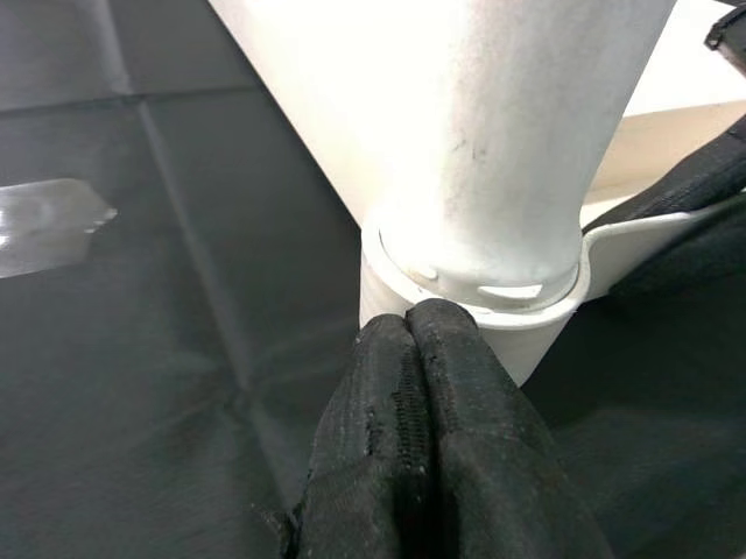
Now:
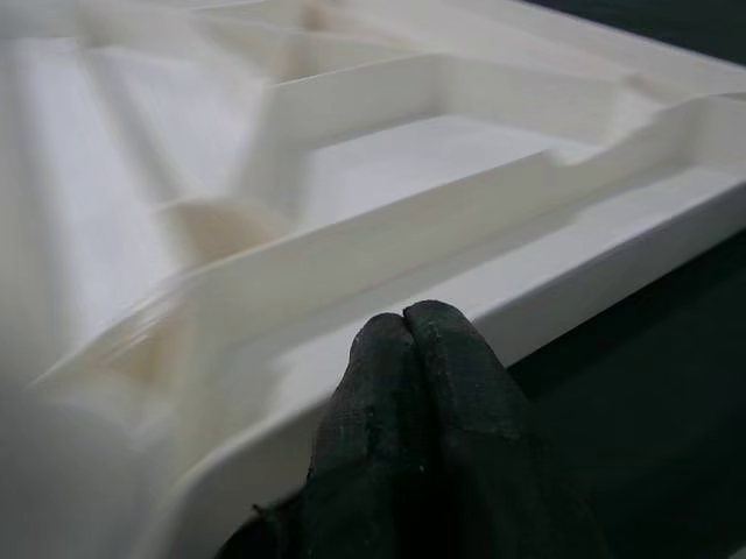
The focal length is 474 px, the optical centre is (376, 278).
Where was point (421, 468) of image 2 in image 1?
on the gripper
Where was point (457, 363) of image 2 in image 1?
on the gripper
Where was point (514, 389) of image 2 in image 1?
on the gripper
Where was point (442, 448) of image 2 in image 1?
on the gripper
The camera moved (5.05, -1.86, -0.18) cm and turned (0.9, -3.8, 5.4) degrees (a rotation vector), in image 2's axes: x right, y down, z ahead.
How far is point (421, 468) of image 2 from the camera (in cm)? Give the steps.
Same point in image 1: it moves with the camera, so can't triangulate
Estimated depth ≈ 5.9 cm
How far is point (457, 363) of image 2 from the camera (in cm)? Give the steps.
Same point in image 1: it moves with the camera, so can't triangulate
Estimated depth ≈ 7.1 cm
